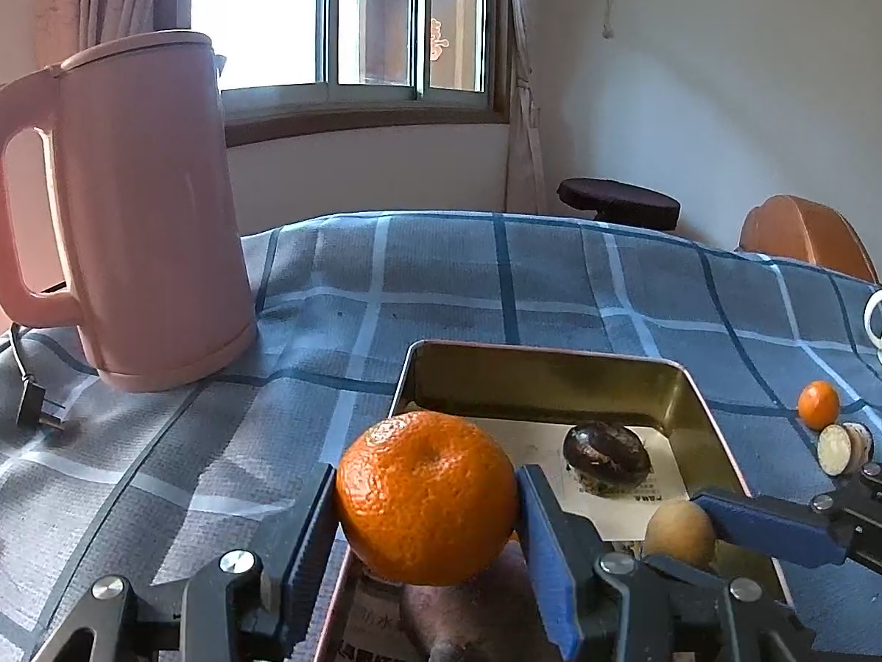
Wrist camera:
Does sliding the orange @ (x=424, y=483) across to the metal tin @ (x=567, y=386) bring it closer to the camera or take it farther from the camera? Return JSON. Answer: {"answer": "farther"}
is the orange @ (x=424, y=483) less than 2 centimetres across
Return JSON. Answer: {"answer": false}
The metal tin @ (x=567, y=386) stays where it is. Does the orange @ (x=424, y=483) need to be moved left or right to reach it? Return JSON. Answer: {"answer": "right"}
